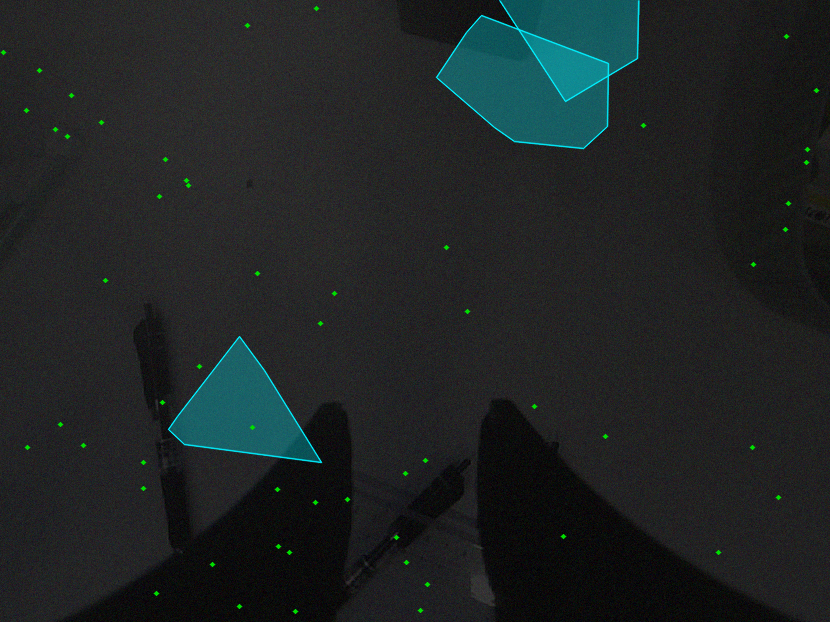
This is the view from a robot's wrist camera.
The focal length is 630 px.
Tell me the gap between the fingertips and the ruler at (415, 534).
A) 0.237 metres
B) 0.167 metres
A
